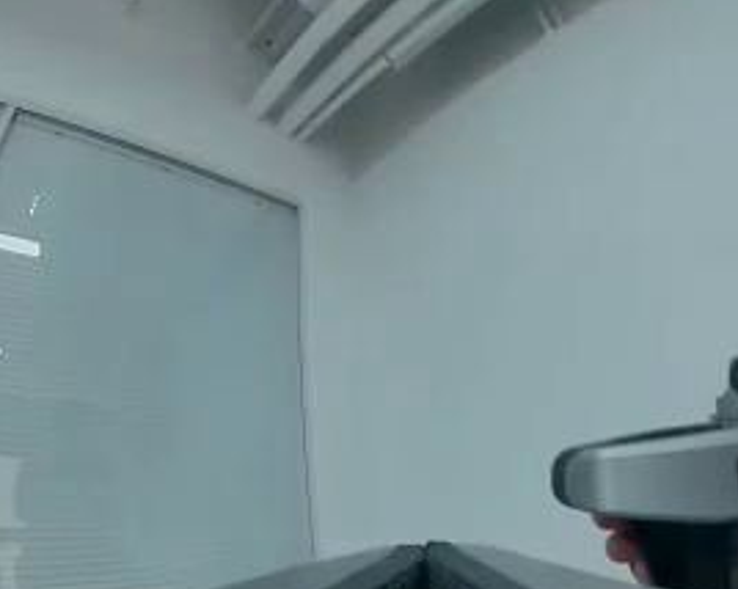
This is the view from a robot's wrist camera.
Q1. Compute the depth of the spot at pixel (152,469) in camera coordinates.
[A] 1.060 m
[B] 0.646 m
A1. A

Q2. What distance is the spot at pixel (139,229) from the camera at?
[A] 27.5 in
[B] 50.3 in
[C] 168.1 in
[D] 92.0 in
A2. B

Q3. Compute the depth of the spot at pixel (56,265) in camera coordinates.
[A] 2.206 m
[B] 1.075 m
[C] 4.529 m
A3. B

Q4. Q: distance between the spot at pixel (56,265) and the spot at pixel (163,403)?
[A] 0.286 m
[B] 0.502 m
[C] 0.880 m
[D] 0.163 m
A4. B

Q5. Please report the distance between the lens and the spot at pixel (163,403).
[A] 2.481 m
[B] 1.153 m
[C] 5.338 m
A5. B

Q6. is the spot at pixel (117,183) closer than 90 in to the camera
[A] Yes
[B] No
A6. A

